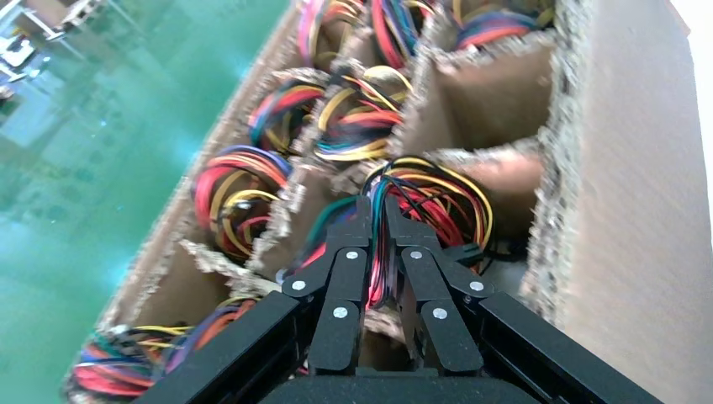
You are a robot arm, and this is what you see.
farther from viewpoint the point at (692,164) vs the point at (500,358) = point at (692,164)
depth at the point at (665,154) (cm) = 22
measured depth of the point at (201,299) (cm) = 29
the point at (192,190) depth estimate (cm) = 29
